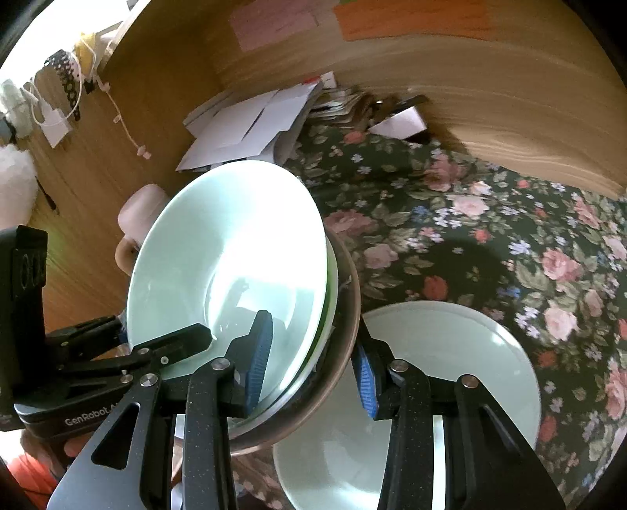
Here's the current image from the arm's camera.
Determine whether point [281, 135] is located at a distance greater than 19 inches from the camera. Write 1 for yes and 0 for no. 0
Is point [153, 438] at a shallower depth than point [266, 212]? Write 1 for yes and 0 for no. 1
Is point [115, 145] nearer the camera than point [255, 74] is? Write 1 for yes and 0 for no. 1
